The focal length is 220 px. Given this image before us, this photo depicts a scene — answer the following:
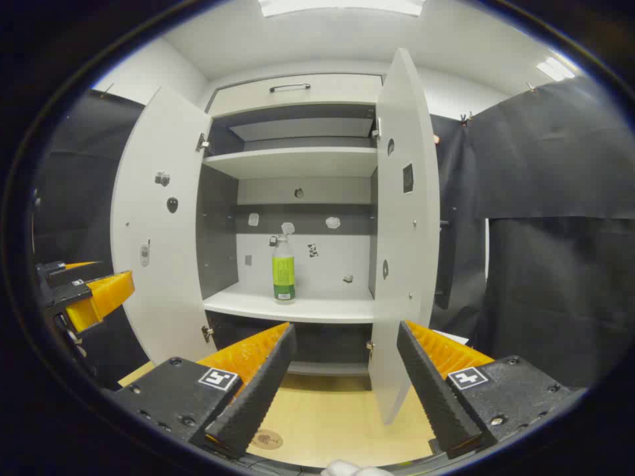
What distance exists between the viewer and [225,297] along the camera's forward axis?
0.569m

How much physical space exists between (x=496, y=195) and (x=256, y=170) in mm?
1020

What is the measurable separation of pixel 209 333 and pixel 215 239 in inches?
12.57

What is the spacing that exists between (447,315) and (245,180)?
122.9 centimetres

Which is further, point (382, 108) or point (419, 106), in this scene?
point (382, 108)

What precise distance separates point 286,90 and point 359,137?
390 millimetres

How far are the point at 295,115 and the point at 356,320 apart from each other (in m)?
0.675

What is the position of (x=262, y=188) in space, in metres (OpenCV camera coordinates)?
(-0.209, -0.210, 0.756)

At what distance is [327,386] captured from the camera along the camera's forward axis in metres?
0.530

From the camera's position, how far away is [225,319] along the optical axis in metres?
0.613

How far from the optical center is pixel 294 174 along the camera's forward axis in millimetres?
706

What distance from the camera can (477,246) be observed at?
0.880m

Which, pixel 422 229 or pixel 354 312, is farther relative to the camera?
pixel 354 312

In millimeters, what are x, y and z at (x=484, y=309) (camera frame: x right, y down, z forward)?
(854, 425, 783)

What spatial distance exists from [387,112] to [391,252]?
0.313m

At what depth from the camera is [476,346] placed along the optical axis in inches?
29.96

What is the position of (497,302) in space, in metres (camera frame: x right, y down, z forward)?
(0.824, 0.342, 0.675)

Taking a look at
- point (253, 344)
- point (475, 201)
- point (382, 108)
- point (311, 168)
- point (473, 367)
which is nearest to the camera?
point (473, 367)

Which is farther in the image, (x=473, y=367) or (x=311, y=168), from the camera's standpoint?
(x=311, y=168)

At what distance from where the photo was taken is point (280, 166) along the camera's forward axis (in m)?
0.618

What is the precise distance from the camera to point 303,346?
621mm

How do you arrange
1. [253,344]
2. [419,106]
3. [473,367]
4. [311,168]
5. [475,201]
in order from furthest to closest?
[475,201] → [311,168] → [419,106] → [253,344] → [473,367]

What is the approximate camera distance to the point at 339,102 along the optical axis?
0.464m
